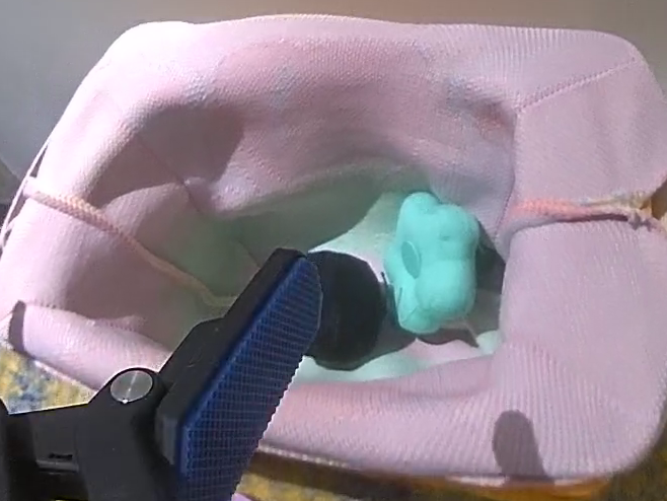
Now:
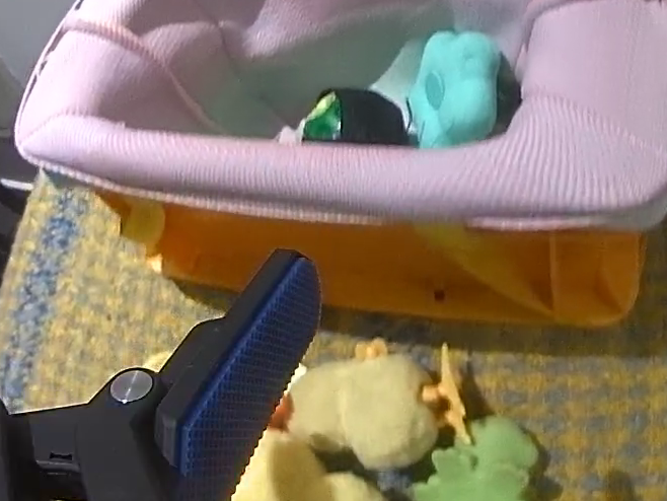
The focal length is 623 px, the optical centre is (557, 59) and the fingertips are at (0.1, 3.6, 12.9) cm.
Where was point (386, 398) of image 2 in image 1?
out of view
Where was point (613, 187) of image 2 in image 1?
[591, 456]
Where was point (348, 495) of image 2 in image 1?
out of view
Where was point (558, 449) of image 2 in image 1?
out of view
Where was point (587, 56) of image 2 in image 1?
[568, 295]
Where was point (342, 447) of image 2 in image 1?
out of view
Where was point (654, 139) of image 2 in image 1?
[635, 401]
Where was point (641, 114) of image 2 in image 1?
[622, 371]
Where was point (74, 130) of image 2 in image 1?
[40, 325]
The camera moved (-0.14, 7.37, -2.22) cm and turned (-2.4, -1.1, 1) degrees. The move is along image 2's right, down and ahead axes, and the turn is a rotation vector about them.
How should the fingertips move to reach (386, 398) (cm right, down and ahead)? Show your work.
Match in image 1: out of view, so can't triangulate
Depth ~ 22.6 cm
Right of the camera ~ -7.2 cm
Down from the camera ~ 14.2 cm
Offset = (right, down, depth) - fingertips = (-7.2, 14.2, 22.6) - (0.1, 3.6, 12.9) = (-7.3, 10.6, 9.7) cm
Between the fingers? no
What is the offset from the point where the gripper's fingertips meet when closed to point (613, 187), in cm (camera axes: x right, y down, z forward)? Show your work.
Match in image 1: (591, 456)
Lens distortion: too large to triangulate
Depth ~ 18.9 cm
Right of the camera = (x - centre x) * depth / focal length = (613 - 557) * 18.9 / 623 = 1.7 cm
Down from the camera = (y - centre y) * depth / focal length = (187 - 59) * 18.9 / 623 = 3.9 cm
Offset = (right, down, depth) - fingertips = (1.7, 3.9, 18.9) - (0.1, 3.6, 12.9) = (1.6, 0.3, 6.0) cm
Between the fingers? no
